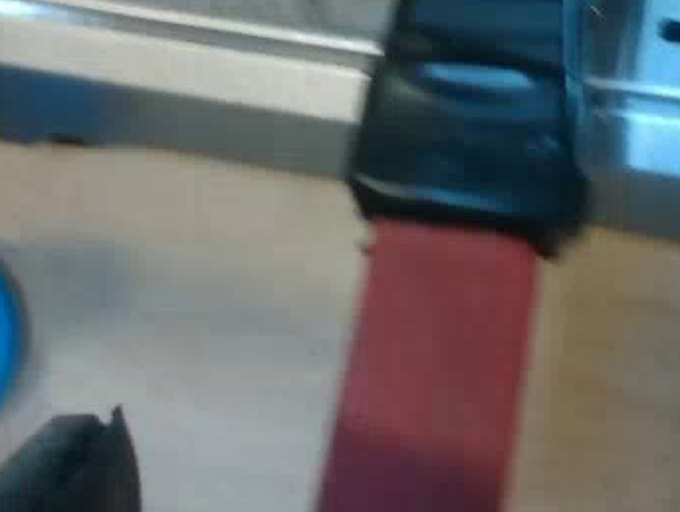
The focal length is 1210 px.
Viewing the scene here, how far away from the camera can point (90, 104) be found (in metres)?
0.275

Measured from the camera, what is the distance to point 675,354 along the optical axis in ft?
0.912

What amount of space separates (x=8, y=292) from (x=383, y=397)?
19.2cm

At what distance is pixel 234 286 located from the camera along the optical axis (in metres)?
0.303

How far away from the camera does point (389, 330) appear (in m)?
0.136

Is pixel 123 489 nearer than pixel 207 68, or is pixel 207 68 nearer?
pixel 123 489

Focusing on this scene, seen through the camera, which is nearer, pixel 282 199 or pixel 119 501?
pixel 119 501

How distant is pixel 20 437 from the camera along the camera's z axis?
0.305m

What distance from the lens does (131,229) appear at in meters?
0.312

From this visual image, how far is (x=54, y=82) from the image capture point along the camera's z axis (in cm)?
27.1

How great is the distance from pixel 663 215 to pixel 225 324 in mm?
111

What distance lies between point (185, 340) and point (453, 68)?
17.9 cm

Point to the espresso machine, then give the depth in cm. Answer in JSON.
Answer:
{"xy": [131, 62], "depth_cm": 26.3}

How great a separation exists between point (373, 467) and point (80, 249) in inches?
7.67

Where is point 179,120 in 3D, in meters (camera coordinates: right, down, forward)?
(-0.036, -0.030, 0.271)

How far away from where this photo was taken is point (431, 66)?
0.445 feet

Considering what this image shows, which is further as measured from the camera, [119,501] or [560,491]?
[560,491]

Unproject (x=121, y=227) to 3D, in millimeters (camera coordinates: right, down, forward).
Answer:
(-56, -7, 312)
